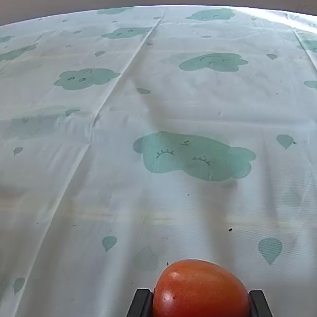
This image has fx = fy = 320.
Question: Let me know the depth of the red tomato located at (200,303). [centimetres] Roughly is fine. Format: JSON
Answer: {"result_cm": 9}

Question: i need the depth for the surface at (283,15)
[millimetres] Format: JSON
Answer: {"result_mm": 430}

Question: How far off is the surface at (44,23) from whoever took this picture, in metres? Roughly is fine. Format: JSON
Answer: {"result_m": 0.49}

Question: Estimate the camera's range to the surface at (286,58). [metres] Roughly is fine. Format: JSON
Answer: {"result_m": 0.31}

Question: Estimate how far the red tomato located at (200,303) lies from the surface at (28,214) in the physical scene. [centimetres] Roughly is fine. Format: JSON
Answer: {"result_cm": 11}

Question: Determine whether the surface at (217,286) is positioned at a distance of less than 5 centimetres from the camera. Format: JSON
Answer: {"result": false}

